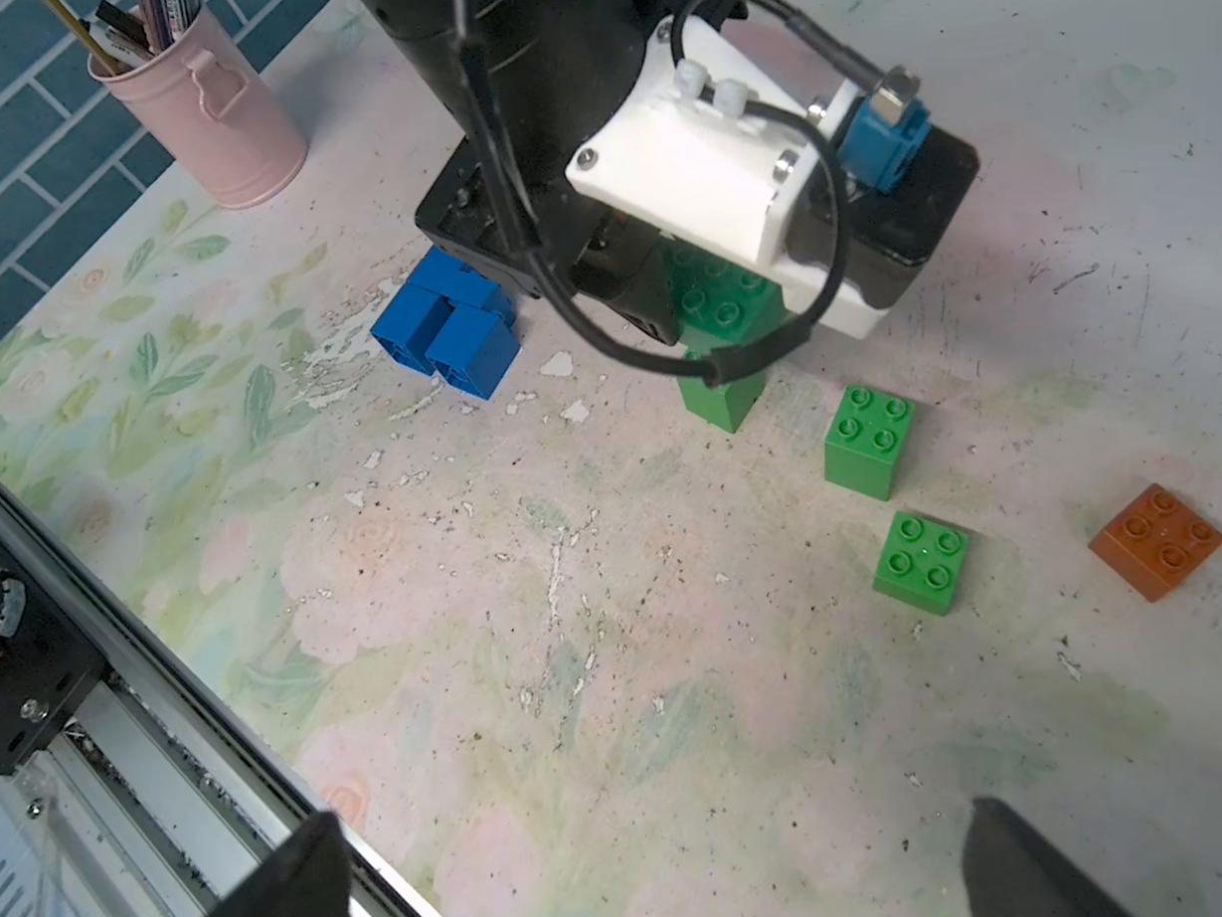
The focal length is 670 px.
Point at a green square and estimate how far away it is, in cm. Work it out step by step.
Position in the image: (918, 575)
Opposite edges: (908, 602), (935, 521)
Apparent span = sqrt((935 - 908)^2 + (602 - 521)^2) = 85 px
True span ≈ 3.5 cm
Depth = focal length * true span / apparent span = 670 * 3.5 / 85 = 27.6 cm
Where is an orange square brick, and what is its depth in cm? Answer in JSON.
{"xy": [1156, 542], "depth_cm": 27.1}
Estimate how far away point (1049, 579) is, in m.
0.291
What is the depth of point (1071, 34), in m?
0.419
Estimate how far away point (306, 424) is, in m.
0.439
